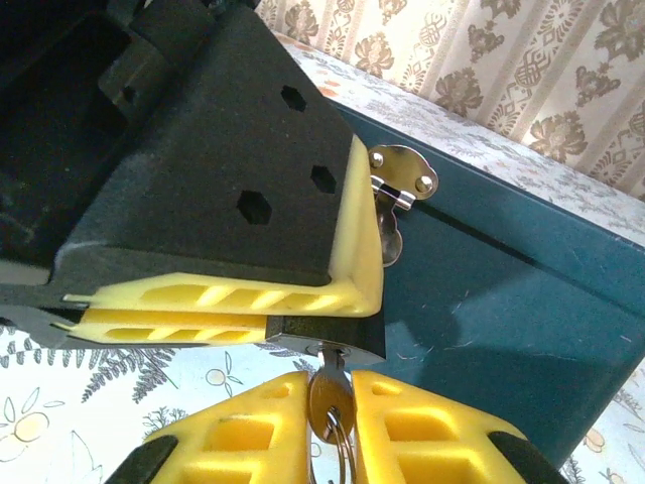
**Where does the padlock at pixel x=328, y=336 sit relative to the end effector, in its frame, along all three axes? Don't use digits.**
One millimetre to the left, fifteen millimetres up and one millimetre forward.

**Give the distance from the end effector fingertips to the key at pixel x=332, y=404. Don't use digits.**
Twelve millimetres.

